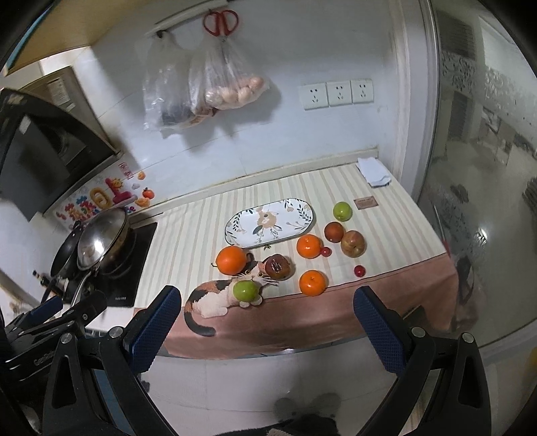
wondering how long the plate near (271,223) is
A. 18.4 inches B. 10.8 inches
B
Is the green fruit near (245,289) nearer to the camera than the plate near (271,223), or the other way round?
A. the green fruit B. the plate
A
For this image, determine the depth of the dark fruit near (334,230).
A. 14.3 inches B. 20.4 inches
B
